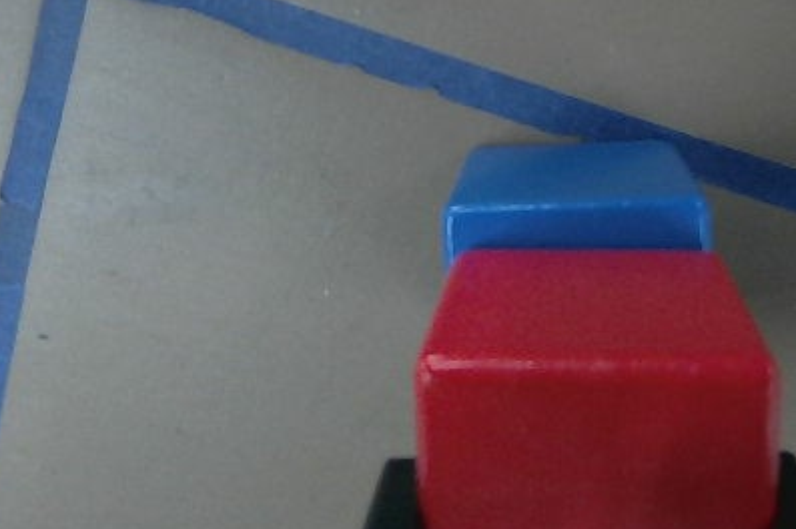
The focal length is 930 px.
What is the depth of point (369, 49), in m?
0.215
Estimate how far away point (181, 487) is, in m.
0.245
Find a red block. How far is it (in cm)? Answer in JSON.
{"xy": [596, 471], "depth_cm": 13.0}
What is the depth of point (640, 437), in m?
0.129
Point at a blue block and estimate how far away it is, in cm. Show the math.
Pixel: (574, 203)
Edges: (443, 209), (701, 189)
Apparent size = √((701 - 443)² + (209 - 189)²) = 259 px
Actual size ≈ 4.9 cm
Distance from the camera = focal length × actual size / apparent size = 930 × 4.9 / 259 = 17.6 cm
